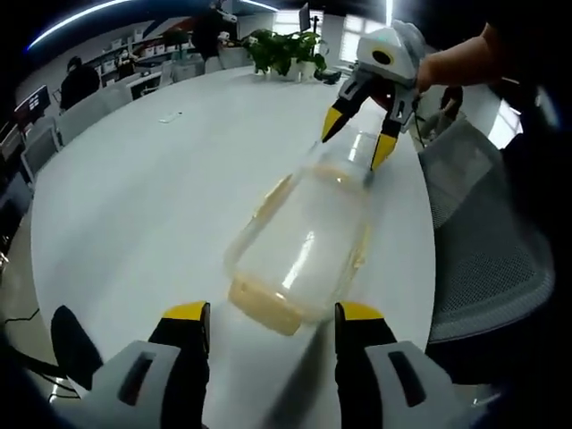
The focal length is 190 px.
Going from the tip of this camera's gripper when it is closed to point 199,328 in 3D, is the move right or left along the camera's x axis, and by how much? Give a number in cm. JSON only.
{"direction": "left", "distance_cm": 3.7}

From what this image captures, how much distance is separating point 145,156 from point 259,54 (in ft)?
2.22

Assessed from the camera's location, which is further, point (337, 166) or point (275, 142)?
point (275, 142)

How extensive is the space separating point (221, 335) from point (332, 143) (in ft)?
1.09

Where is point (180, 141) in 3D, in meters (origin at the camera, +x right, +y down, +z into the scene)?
(-0.188, -0.138, 0.294)

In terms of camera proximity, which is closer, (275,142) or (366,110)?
(275,142)

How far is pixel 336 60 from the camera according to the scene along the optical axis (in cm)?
380.4

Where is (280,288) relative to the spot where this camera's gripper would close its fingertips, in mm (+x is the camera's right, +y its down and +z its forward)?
(1, 10, 27)

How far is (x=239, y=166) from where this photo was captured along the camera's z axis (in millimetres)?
251

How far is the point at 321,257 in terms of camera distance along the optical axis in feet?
0.56

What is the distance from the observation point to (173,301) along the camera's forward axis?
13.1 cm

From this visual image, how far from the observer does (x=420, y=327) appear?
0.12m

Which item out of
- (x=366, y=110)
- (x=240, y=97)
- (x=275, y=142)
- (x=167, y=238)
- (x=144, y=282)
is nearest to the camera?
(x=144, y=282)

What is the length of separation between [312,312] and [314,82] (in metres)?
0.97

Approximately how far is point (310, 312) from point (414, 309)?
111 mm

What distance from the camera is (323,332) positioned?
0.13 m

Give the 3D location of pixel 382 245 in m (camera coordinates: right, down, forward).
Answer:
(0.112, 0.032, 0.186)

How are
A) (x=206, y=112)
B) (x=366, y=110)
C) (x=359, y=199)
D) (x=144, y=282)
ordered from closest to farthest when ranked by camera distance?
(x=144, y=282) < (x=359, y=199) < (x=206, y=112) < (x=366, y=110)

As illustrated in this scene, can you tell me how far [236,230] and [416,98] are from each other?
278 mm

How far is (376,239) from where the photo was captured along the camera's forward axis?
0.19 metres

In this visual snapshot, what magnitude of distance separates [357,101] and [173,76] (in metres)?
2.92

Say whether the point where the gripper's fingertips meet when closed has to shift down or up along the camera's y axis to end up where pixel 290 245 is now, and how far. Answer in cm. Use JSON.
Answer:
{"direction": "up", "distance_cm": 2.3}

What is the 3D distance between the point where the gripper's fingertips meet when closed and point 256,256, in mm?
51

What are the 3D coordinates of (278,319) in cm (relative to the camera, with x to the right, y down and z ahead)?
(-0.3, 8.1, 13.4)

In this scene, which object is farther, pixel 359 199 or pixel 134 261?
pixel 359 199

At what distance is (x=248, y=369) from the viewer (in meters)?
0.10

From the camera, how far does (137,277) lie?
0.14 metres
